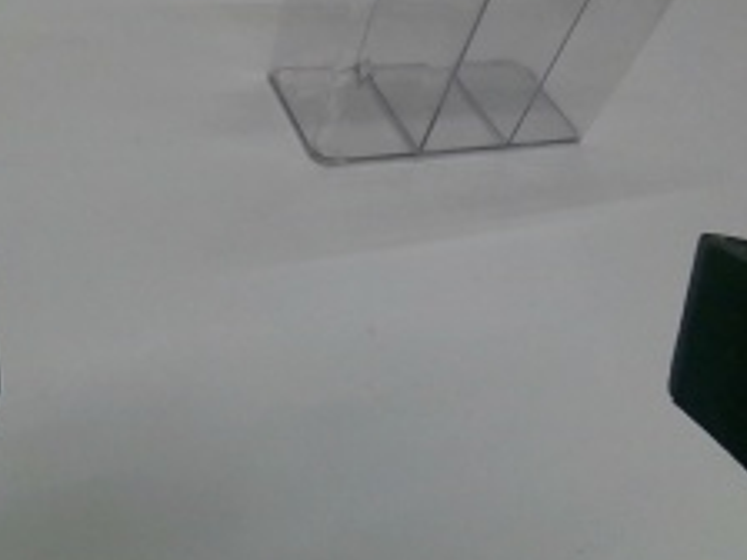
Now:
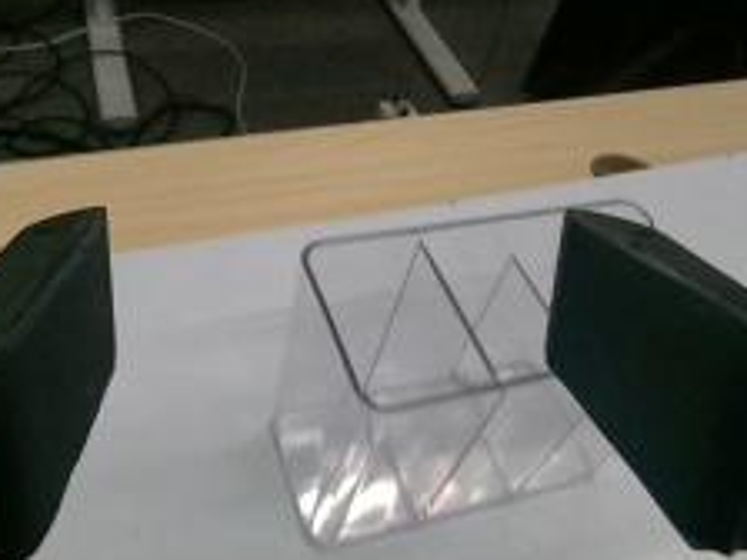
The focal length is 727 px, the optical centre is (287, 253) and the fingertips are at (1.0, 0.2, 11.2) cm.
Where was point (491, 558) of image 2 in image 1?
[490, 187]
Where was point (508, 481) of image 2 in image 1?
[501, 132]
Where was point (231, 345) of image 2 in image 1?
[228, 22]
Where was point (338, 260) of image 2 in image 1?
out of view
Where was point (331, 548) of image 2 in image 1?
[337, 164]
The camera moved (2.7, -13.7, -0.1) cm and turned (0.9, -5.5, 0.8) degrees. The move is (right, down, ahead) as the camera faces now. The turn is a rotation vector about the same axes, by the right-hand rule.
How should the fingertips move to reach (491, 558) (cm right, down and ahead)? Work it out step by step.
In image 1: (490, 187)
Lens distortion: small
With the camera's turn undone = (490, 187) rotated by (-0.9, 5.5, -0.8) degrees = (566, 193)
Shift in y = 193 − 558 = -365 px
Pixels from centre = 193 − 253 = -60 px
Depth = (focal length × move down − pixels from centre × move ahead) ÷ shift = (727 × (-13.7) − (-60) × (-0.1)) ÷ (-365) = (-9959.9 − 6) ÷ (-365) = -9965.9 ÷ (-365) = 27.3 cm
Right of the camera = (x − centre x) × depth ÷ focal length = (491 − 287) × 27.3 ÷ 727 = 7.7 cm
Down from the camera = (y − centre y) × depth ÷ focal length = (558 − 253) × 27.3 ÷ 727 = 11.5 cm
From the fingertips = (right, down, depth) − fingertips = (7.7, 11.5, 27.3) − (1.0, 0.2, 11.2) = (6.7, 11.3, 16.1) cm
Between the fingers? no
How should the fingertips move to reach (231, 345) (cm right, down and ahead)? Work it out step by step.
In image 1: (228, 22)
Lens distortion: small
With the camera's turn undone = (228, 22) rotated by (-0.9, 5.5, -0.8) degrees = (295, 36)
Shift in y = 36 − 345 = -309 px
Pixels from centre = 36 − 253 = -217 px
Depth = (focal length × move down − pixels from centre × move ahead) ÷ shift = (727 × (-13.7) − (-217) × (-0.1)) ÷ (-309) = (-9959.9 − 21.7) ÷ (-309) = -9981.6 ÷ (-309) = 32.3 cm
Right of the camera = (x − centre x) × depth ÷ focal length = (231 − 287) × 32.3 ÷ 727 = -2.5 cm
Down from the camera = (y − centre y) × depth ÷ focal length = (345 − 253) × 32.3 ÷ 727 = 4.1 cm
From the fingertips = (right, down, depth) − fingertips = (-2.5, 4.1, 32.3) − (1.0, 0.2, 11.2) = (-3.5, 3.9, 21.1) cm
Between the fingers? no
